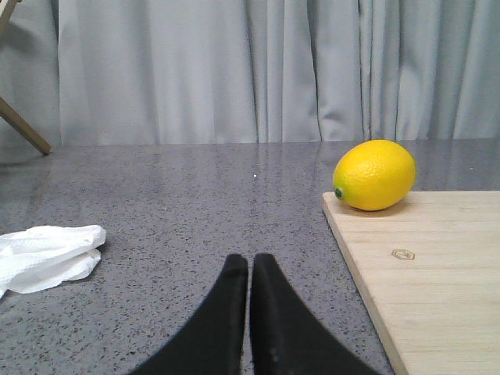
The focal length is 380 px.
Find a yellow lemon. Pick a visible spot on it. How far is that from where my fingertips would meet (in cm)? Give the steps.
Where the fingertips would meet: at (249, 281), depth ≈ 11.6 cm
Yellow lemon: at (373, 175), depth ≈ 35.0 cm
Ahead = object depth − fingertip depth = 35.0 − 11.6 = 23.4 cm
Right of the fingertips ≈ 11.2 cm
Down from the fingertips ≈ -3.0 cm
Distance = √(ahead² + right² + down²) = √(23.4² + 11.2² + (-3.0)²) = 26.1 cm
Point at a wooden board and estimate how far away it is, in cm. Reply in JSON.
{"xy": [423, 257], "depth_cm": 29.8}
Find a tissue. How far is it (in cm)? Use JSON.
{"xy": [41, 257], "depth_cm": 30.8}
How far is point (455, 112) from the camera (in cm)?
74.8
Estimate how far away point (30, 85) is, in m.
0.692
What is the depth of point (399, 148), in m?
0.371
